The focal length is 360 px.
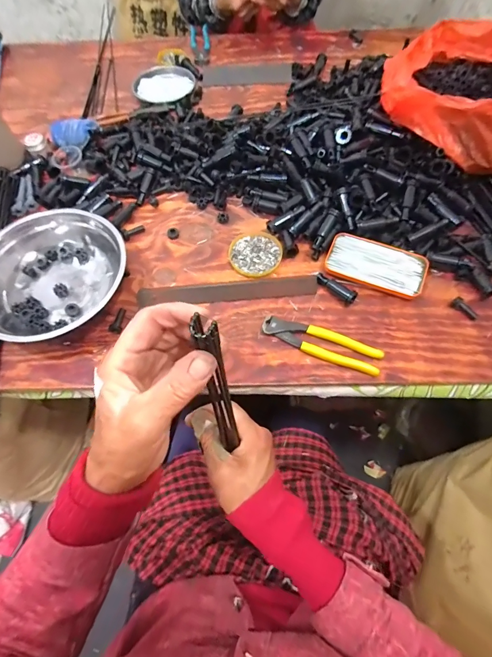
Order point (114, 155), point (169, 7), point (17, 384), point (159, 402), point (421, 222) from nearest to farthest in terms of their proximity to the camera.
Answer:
point (159, 402), point (17, 384), point (421, 222), point (114, 155), point (169, 7)

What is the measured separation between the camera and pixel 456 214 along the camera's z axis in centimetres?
57.2

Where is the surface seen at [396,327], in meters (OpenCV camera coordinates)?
(0.216, -0.001, 0.516)

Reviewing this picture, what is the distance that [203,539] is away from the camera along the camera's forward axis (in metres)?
0.501

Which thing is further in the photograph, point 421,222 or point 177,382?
point 421,222

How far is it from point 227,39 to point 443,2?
0.922 m

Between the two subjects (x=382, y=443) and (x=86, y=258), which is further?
(x=382, y=443)

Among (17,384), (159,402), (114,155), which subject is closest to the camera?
(159,402)

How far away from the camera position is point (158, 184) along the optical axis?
2.138 feet

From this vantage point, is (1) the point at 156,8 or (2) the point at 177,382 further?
(1) the point at 156,8

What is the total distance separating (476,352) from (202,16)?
116.9 centimetres

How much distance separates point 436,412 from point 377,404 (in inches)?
7.06

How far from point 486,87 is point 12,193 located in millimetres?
852

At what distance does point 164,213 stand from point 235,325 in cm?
26.0

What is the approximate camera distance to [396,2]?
153.2 centimetres

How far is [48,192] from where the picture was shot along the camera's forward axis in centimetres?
64.4

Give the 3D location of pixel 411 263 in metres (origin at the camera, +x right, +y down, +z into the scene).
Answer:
(0.254, -0.099, 0.553)

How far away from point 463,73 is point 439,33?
86mm

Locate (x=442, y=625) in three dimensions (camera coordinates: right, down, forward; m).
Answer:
(0.435, 0.658, 0.798)

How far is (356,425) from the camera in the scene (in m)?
1.180

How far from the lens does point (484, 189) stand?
23.74 inches

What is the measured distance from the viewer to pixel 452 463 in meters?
0.806

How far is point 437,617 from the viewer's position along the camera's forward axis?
31.99 inches
